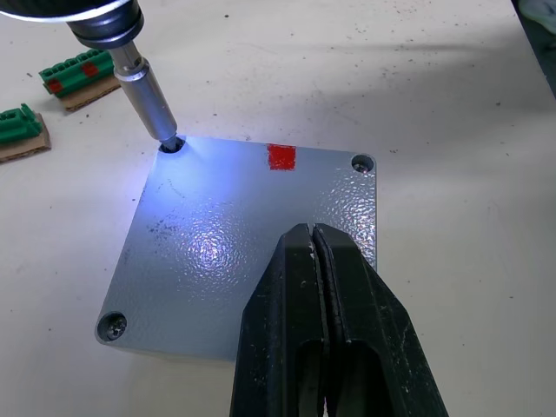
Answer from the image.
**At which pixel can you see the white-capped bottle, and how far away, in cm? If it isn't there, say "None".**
None

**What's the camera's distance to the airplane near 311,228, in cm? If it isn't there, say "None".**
None

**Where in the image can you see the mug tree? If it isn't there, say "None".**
None

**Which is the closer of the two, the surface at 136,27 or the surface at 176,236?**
The surface at 136,27

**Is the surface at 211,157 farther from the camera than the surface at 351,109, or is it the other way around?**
The surface at 351,109

